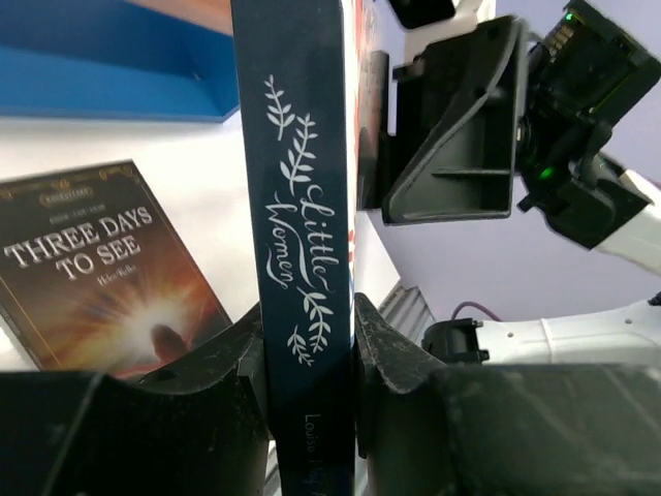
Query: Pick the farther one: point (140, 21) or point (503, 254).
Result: Point (503, 254).
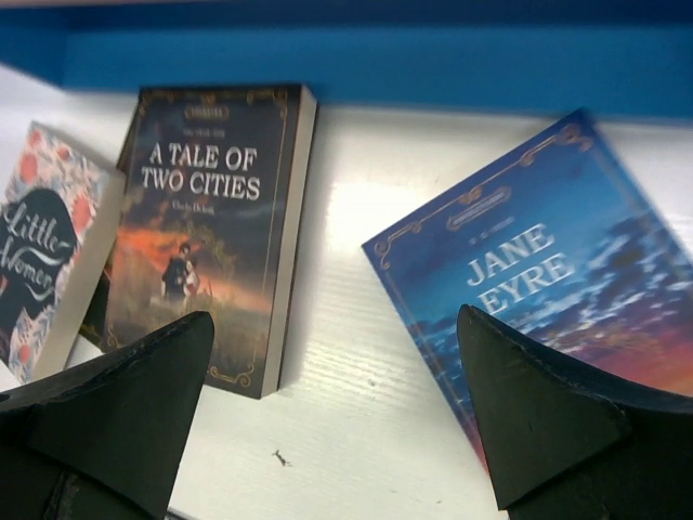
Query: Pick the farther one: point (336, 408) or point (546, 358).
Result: Point (336, 408).
